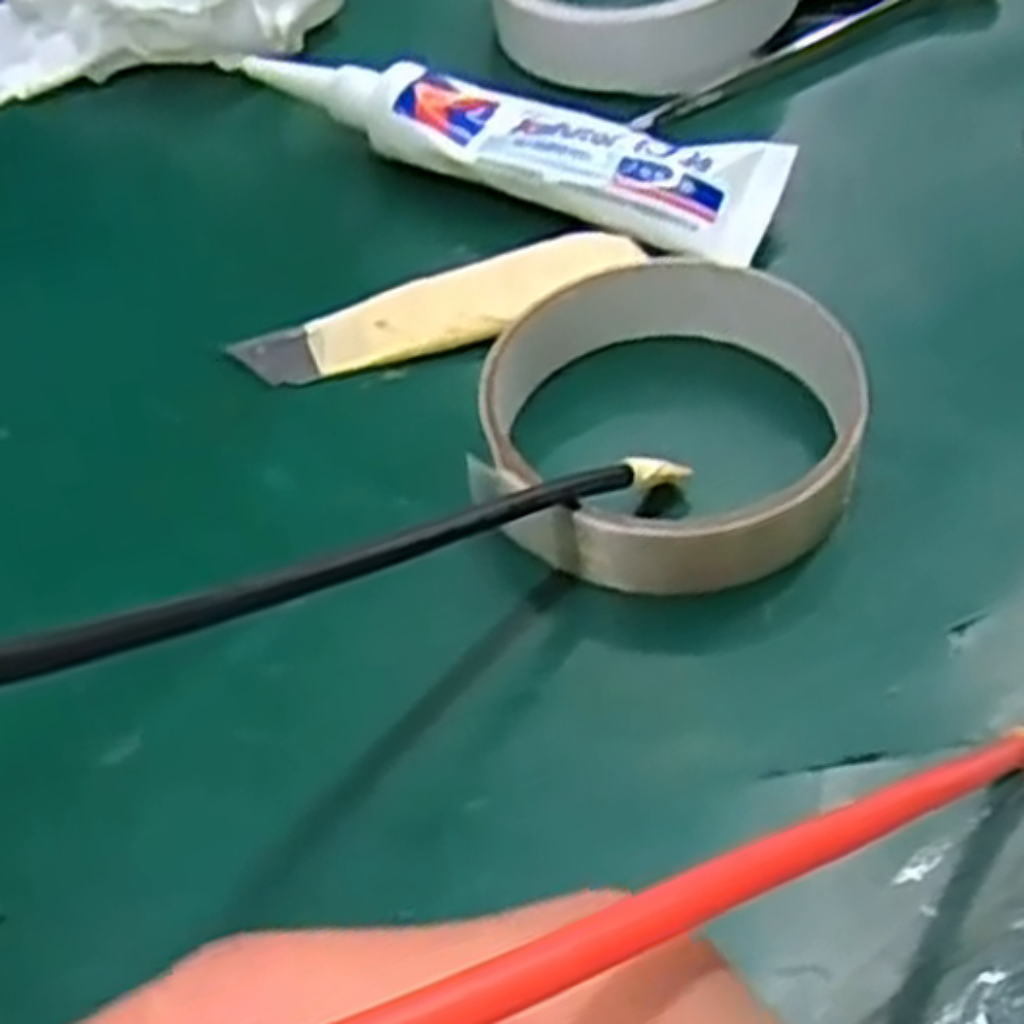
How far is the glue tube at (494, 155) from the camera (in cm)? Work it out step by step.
Edges: (238, 69), (783, 191)
Real span ≈ 14.6 cm
Apparent span = sqrt((783 - 238)^2 + (191 - 69)^2) = 558 px
Focal length ≈ 1420 px
Distance from the camera = focal length * real span / apparent span = 1420 * 14.6 / 558 = 37.2 cm
